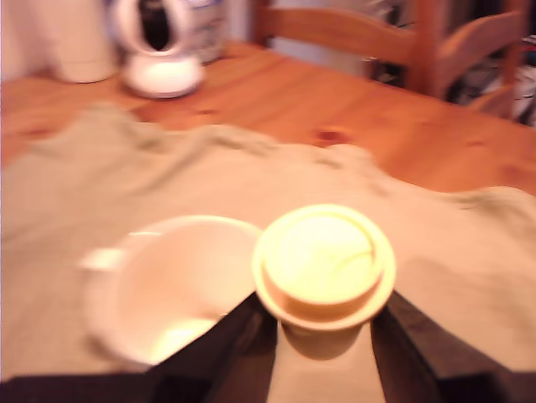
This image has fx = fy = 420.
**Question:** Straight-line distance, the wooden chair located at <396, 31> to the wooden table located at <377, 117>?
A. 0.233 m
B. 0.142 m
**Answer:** A

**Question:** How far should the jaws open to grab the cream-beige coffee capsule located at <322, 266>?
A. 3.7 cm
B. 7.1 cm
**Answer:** A

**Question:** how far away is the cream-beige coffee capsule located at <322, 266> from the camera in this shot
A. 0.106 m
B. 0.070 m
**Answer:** A

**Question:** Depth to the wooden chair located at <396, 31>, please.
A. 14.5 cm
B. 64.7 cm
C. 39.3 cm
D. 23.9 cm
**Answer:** B

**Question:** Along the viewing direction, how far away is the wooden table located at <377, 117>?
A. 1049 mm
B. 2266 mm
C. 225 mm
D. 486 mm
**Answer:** D

